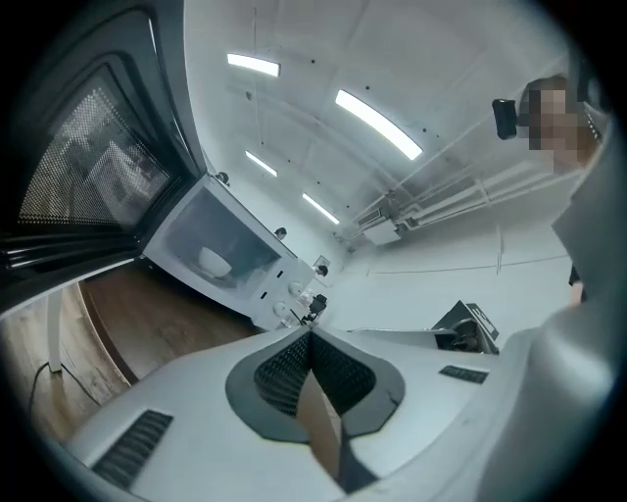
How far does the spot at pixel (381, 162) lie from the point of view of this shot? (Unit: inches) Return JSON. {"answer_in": 89}
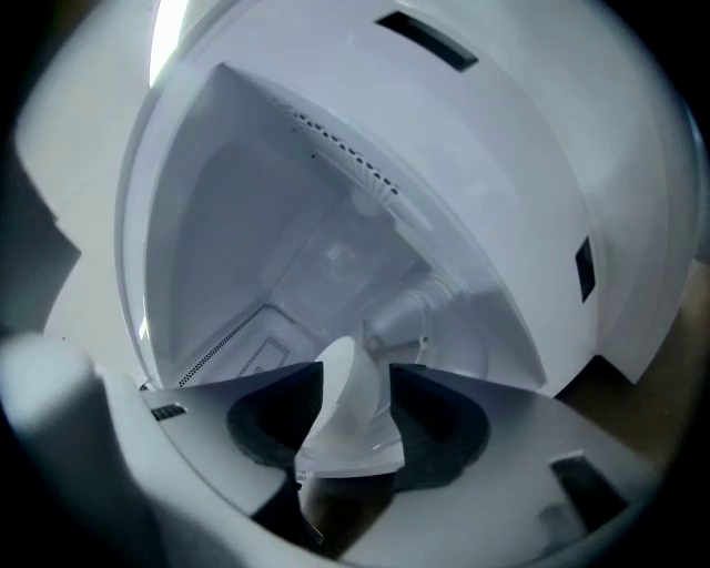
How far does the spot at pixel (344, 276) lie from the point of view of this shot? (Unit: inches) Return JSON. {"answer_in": 13}
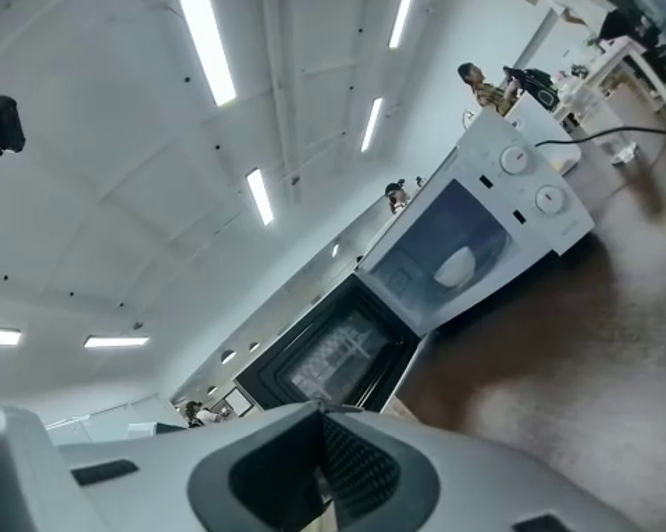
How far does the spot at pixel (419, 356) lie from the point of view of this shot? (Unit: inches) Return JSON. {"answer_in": 17}
